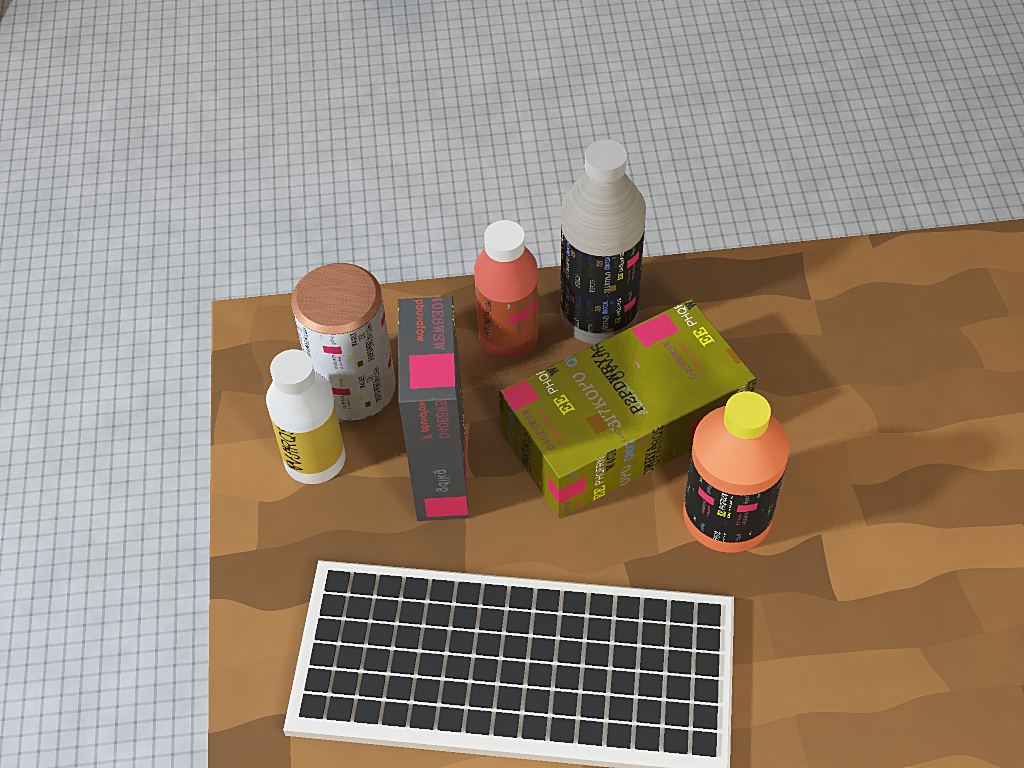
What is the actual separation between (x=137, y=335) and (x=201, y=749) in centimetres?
72.9

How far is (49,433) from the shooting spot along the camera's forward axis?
228.1cm

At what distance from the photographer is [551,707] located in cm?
99.2

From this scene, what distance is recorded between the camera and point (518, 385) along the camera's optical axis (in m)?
1.089

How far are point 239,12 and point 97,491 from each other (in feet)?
3.532

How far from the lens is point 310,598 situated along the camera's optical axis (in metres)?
1.059

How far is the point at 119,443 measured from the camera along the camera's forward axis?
226.7 centimetres

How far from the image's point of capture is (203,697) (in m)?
2.025

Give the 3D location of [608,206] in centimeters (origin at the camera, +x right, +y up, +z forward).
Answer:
(7.0, 12.9, 106.2)

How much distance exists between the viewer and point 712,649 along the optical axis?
39.79 inches

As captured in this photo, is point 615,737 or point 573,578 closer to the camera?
point 615,737

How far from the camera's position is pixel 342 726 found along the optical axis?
0.988m

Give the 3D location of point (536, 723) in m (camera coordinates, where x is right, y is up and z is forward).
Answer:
(0.017, -0.229, 0.983)

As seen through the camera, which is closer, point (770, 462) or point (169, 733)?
point (770, 462)

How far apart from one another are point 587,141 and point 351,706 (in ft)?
5.777

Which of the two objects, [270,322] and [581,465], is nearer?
[581,465]

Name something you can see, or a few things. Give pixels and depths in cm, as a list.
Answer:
- keyboard [515, 668]: 100.6 cm
- bottle [601, 247]: 108.2 cm

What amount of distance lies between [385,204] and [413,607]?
5.186ft
